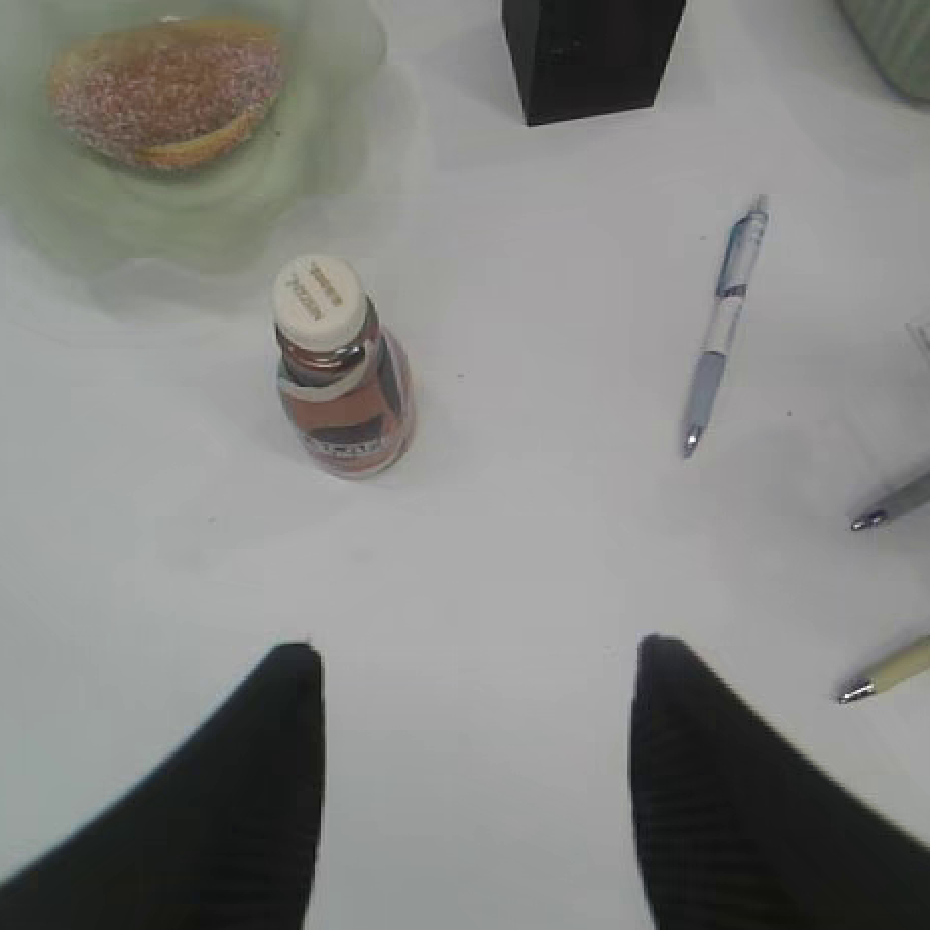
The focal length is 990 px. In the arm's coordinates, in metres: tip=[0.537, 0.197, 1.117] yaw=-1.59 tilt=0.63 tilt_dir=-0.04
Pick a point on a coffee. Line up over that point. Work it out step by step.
Coffee: at (343, 384)
Going straight down, the gripper lands at: (453, 713)
Gap right in the picture ≈ -0.044 m
Gap up in the picture ≈ 0.121 m
Picture right, in the arm's axes = (cos(yaw), sin(yaw)) = (cos(-1.59), sin(-1.59)) = (-0.019, -1.000)
Picture up, in the arm's axes = (-sin(yaw), cos(yaw)) = (1.000, -0.019)
Move = gap right × picture right + gap up × picture up = -0.044 × (-0.019, -1.000) + 0.121 × (1.000, -0.019) = (0.122, 0.042) m
Target = tip + move = (0.537, 0.197) + (0.122, 0.042) = (0.659, 0.239) m
Length of the move = √(0.122² + 0.042²) = 0.129 m
Already lined up (within 0.02 m)? 0.129 ≥ 0.02, so no
